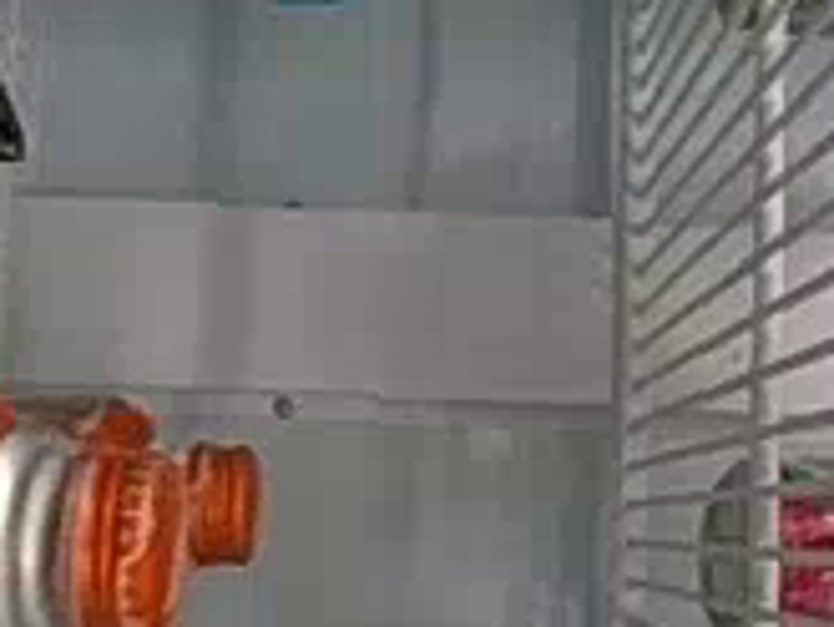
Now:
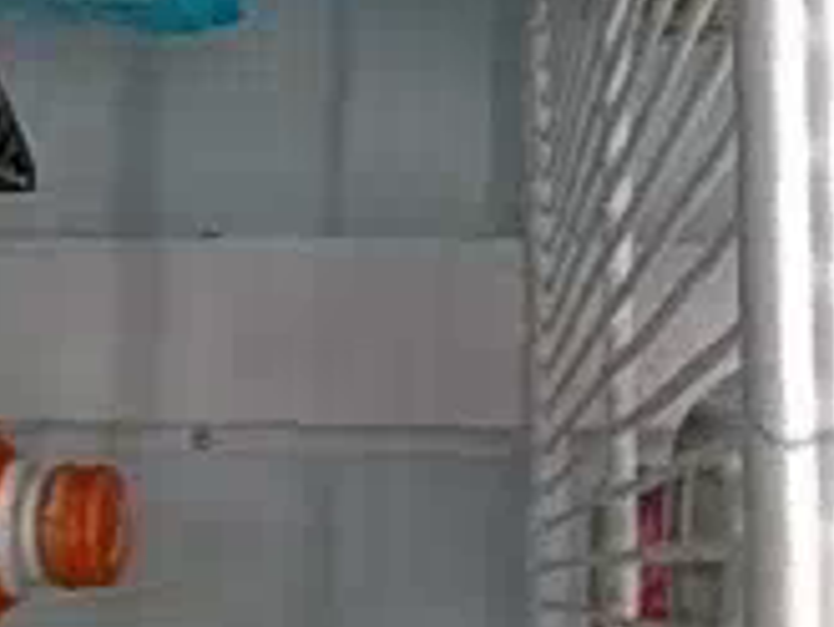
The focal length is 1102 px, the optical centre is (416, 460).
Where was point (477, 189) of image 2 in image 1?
[564, 166]
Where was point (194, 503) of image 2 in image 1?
[277, 472]
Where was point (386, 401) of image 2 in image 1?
[473, 378]
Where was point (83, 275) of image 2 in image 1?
[169, 239]
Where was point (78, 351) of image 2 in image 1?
[164, 316]
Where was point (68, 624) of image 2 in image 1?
hidden
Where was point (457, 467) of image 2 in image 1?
[539, 445]
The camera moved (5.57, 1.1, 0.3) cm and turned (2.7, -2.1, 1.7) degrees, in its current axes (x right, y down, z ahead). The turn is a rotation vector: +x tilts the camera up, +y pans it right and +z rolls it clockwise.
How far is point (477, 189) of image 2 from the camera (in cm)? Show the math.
Same point in image 1: (564, 166)
Lens distortion: small
Without the rotation = (564, 166) rotated by (-2.7, 2.1, -1.7) degrees = (595, 215)
Shift in x = 595 - 477 = 118 px
Pixels from centre = 595 - 416 = 179 px
Depth = (focal length * move right - pixels from centre * move ahead) / shift = (1102 * 5.57 - 179 * 0.3) / 118 = (6138.14 - 53.7) / 118 = 6084.44 / 118 = 51.6 cm
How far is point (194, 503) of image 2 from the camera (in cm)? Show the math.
Same point in image 1: (277, 472)
Lens distortion: small
Without the rotation = (277, 472) rotated by (-2.7, 2.1, -1.7) degrees = (319, 527)
Shift in x = 319 - 194 = 125 px
Pixels from centre = 319 - 416 = -97 px
Depth = (focal length * move right - pixels from centre * move ahead) / shift = (1102 * 5.57 - (-97) * 0.3) / 125 = (6138.14 - (-29.1)) / 125 = 6167.24 / 125 = 49.3 cm
